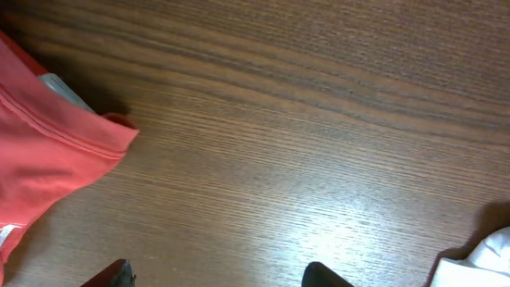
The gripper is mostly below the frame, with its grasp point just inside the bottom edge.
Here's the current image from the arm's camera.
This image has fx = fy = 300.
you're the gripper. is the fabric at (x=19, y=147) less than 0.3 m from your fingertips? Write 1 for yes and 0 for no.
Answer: 1
